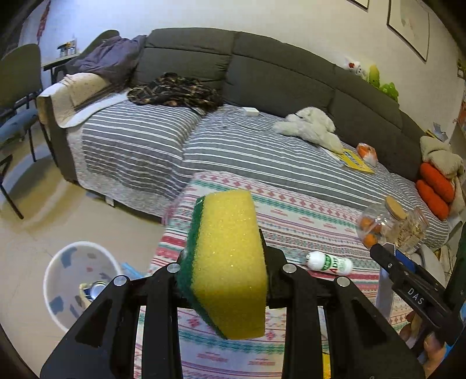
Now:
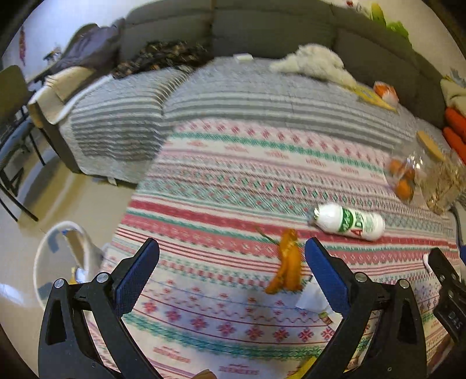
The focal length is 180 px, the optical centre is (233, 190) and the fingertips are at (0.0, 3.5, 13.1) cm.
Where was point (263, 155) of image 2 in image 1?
[269, 212]
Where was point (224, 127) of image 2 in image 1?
[240, 184]
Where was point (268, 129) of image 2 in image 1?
[273, 190]
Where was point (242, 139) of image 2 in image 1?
[253, 196]
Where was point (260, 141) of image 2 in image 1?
[267, 200]
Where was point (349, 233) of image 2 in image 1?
[328, 271]
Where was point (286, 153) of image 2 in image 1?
[285, 211]
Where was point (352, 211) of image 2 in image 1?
[330, 256]
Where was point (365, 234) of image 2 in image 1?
[338, 272]
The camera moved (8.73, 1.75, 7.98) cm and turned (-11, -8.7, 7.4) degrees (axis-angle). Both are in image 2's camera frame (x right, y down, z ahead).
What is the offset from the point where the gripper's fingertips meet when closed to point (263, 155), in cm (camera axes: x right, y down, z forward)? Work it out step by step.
Match in image 1: (269, 212)
Lens distortion: small
Without the rotation = (269, 212) rotated by (11, 8.7, -7.4) degrees = (299, 171)
Shift in x = 299 - 263 = 36 px
Pixels from centre = 299 - 233 = 66 px
Depth = (focal length * move right - pixels from centre * move ahead) / shift = (180 * 8.73 - 66 * 7.98) / 36 = (1571.4 - 526.68) / 36 = 1044.72 / 36 = 29.0 cm
Right of the camera ≈ 5.0 cm
Down from the camera ≈ -5.7 cm
From the fingertips = (right, down, depth) - fingertips = (5.0, -5.7, 29.0) - (0.0, 3.5, 13.1) = (5.0, -9.2, 15.9) cm
Would the fingertips close on that exact spot? no
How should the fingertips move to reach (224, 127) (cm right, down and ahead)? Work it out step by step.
Match in image 1: (240, 184)
Lens distortion: small
Without the rotation = (240, 184) rotated by (11, 8.7, -7.4) degrees = (265, 146)
Shift in x = 265 - 224 = 41 px
Pixels from centre = 265 - 233 = 32 px
Depth = (focal length * move right - pixels from centre * move ahead) / shift = (180 * 8.73 - 32 * 7.98) / 41 = (1571.4 - 255.36) / 41 = 1316.04 / 41 = 32.1 cm
Right of the camera ≈ -1.5 cm
Down from the camera ≈ -11.7 cm
From the fingertips = (right, down, depth) - fingertips = (-1.5, -11.7, 32.1) - (0.0, 3.5, 13.1) = (-1.5, -15.2, 19.0) cm
Would the fingertips close on that exact spot? no
